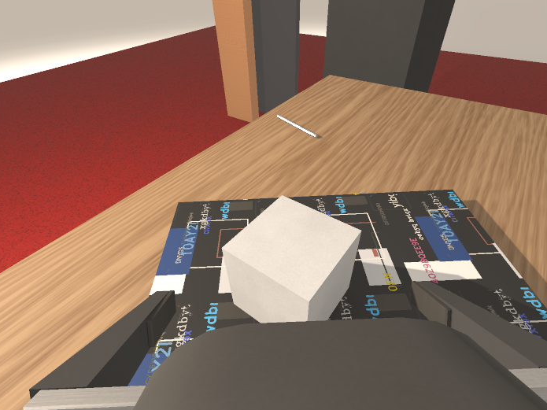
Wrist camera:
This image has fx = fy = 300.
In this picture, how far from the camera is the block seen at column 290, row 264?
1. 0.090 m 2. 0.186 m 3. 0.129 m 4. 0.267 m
3.
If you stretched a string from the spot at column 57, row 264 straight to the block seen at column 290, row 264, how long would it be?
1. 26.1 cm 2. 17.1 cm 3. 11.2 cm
2.
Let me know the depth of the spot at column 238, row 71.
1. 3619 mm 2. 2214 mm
2.
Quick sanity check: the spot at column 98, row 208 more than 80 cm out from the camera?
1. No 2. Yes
2.
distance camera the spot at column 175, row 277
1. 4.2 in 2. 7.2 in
2.
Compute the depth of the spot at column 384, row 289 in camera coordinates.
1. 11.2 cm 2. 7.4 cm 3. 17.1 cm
3.
